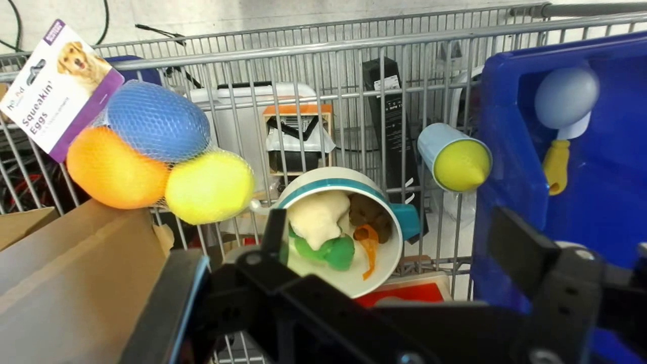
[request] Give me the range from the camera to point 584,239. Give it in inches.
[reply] about 14.6 inches
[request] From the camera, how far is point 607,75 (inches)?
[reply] about 12.3 inches
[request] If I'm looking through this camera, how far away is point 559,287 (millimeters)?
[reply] about 92 millimeters
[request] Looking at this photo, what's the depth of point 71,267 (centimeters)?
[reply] about 31.1 centimeters
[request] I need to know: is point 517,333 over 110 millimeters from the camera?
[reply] no
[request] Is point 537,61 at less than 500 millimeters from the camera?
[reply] yes
